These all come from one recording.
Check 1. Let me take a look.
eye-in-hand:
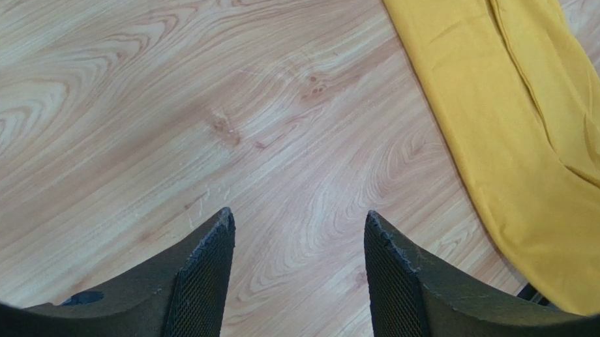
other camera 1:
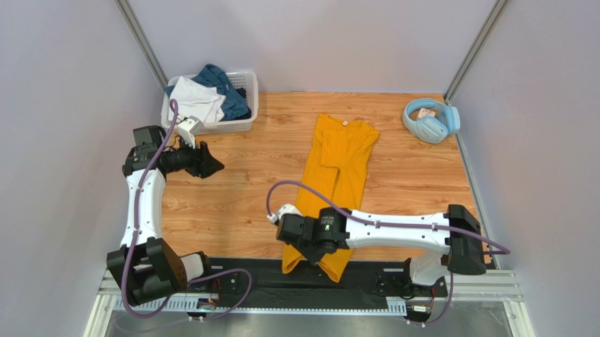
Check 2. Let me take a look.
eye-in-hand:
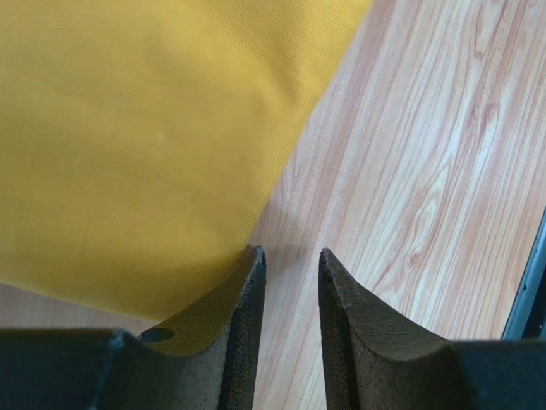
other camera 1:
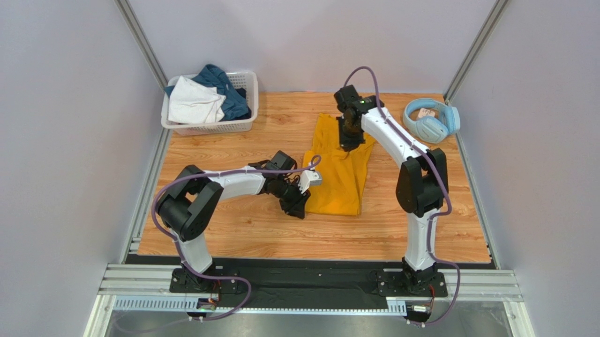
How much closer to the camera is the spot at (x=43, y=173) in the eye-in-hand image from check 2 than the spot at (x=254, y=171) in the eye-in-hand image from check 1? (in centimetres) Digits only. 22.7
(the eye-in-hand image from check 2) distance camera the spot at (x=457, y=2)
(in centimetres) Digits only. 16.3
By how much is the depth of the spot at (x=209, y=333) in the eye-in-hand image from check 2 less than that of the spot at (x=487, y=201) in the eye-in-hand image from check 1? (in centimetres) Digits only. 32.8
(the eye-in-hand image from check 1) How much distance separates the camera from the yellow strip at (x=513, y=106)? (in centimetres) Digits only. 43.7
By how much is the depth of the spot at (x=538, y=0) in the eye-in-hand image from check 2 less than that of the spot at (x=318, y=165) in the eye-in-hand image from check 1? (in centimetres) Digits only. 18.7
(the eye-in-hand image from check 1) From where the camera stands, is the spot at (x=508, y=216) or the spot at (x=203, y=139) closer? spot at (x=203, y=139)
